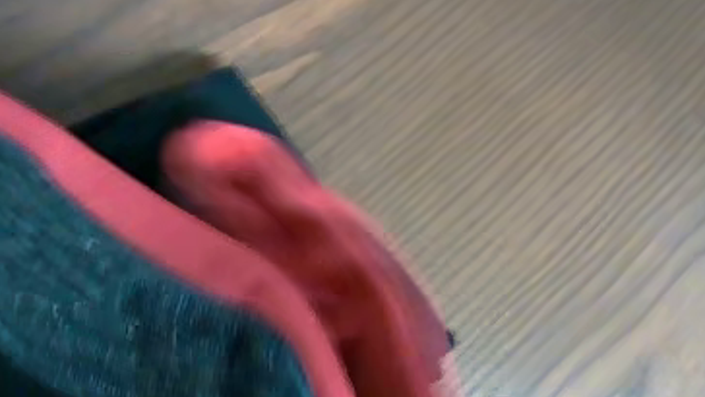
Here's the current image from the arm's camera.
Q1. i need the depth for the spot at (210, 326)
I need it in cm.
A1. 17.1 centimeters

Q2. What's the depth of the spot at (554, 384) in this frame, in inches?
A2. 9.4 inches

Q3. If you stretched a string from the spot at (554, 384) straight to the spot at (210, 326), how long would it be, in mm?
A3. 140 millimeters

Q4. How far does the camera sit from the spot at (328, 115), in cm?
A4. 23.9 centimeters

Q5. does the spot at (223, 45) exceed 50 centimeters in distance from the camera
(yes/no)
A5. no

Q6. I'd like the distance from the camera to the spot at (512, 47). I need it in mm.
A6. 267 millimeters

